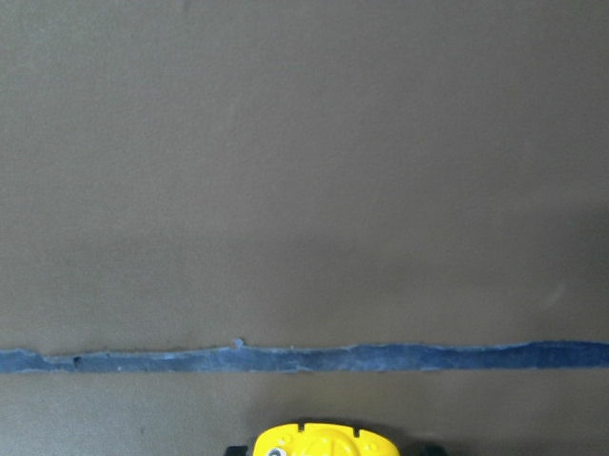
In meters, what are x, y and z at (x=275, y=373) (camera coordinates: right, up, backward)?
(-0.010, -0.047, -0.144)

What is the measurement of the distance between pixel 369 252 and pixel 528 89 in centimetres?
6.1

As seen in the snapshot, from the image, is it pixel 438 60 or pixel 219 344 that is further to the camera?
pixel 219 344

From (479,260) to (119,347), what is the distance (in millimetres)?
116

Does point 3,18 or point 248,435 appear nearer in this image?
point 3,18

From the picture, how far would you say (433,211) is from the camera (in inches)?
4.99

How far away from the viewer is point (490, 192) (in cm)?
12.5

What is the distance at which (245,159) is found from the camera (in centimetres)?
12.6

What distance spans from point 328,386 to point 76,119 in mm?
111

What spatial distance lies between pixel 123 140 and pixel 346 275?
0.076m

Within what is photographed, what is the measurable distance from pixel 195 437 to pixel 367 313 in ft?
0.244

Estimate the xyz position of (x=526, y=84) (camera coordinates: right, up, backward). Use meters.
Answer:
(0.058, 0.039, -0.116)

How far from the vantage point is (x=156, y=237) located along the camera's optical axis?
0.437ft

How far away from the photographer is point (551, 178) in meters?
0.123

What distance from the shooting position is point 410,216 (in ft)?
0.418

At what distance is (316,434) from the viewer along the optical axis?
0.451 feet

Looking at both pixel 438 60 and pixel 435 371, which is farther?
pixel 435 371

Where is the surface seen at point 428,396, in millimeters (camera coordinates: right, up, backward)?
(40, -54, -143)

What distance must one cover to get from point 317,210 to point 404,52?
0.158 feet

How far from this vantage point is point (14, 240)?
136 millimetres

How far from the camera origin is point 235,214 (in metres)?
0.130
